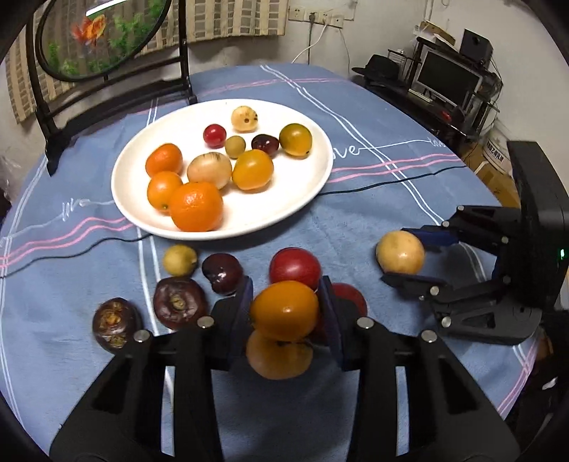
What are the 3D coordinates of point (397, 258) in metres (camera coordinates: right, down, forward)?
(0.091, 0.027, 0.158)

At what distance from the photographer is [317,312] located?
107 millimetres

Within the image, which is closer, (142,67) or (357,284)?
(357,284)

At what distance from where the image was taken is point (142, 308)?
13.9 cm

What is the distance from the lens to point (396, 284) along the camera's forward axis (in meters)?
0.16

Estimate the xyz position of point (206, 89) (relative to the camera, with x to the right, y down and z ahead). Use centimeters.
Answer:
(-17.8, -31.2, 40.7)

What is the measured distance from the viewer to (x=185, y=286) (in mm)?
141

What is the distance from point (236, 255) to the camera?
0.18 metres

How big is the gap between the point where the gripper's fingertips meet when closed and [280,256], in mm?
22

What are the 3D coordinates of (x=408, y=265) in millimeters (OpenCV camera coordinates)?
(101, 32, 155)

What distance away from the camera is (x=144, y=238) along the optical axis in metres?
0.18

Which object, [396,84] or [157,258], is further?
[396,84]

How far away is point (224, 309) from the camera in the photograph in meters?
0.09

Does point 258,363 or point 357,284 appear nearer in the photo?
point 258,363

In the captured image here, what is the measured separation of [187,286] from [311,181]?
14.9cm

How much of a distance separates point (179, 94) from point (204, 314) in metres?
0.50

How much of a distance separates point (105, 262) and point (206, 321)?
0.527 feet

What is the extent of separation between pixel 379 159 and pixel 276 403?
0.30m

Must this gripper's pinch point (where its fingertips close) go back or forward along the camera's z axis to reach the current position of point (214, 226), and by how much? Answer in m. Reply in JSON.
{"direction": "forward", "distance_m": 0.042}

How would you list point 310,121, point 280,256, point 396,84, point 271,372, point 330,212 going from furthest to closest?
point 396,84, point 310,121, point 330,212, point 280,256, point 271,372

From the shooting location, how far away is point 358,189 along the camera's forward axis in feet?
0.78

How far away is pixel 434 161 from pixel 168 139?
41.7 centimetres

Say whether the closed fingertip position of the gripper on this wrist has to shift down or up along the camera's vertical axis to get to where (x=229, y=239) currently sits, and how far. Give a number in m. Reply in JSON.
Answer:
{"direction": "up", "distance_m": 0.022}

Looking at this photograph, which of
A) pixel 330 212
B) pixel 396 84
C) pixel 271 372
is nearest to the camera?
pixel 271 372

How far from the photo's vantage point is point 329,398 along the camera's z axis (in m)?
0.11

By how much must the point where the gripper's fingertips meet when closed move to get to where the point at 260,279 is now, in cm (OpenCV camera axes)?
(-1.8, 0.8, 3.9)

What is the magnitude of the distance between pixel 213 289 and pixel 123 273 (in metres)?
0.09
